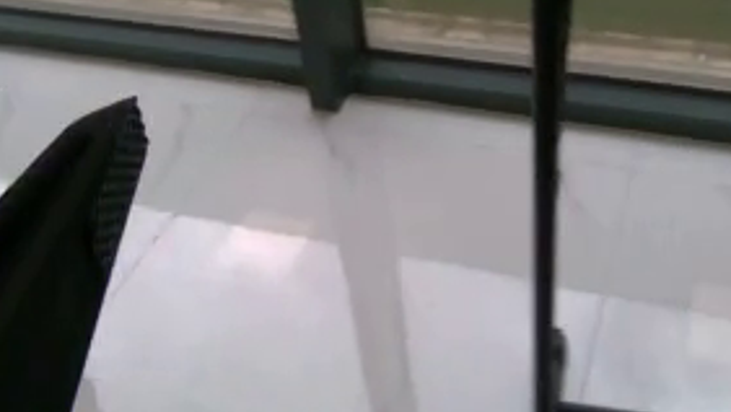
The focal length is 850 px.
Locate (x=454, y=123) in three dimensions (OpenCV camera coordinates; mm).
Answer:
(178, -166, 1674)

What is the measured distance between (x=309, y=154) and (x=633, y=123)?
0.628m

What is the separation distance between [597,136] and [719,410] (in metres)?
0.598

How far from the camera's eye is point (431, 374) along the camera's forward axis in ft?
4.167

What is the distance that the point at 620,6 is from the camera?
151.8cm

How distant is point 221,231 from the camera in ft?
5.029

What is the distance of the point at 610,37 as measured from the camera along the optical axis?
61.80 inches

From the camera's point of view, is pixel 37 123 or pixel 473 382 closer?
pixel 473 382

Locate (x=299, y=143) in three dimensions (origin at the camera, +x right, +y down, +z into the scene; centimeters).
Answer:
(-13.2, -12.5, 168.2)

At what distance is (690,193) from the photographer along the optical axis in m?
1.462

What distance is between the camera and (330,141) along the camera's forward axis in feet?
5.507

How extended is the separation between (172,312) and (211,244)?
5.91 inches

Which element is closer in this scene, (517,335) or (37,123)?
(517,335)

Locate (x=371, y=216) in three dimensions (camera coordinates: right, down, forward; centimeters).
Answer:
(1.1, 1.8, 151.6)

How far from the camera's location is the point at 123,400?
1.301m

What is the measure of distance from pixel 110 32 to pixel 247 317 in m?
0.910

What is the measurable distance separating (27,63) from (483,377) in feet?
4.494

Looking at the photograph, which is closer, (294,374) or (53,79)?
(294,374)

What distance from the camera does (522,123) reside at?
64.88 inches

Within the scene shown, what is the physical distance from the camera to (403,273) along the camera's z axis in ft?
4.640

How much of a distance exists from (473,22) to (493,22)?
4.3 centimetres
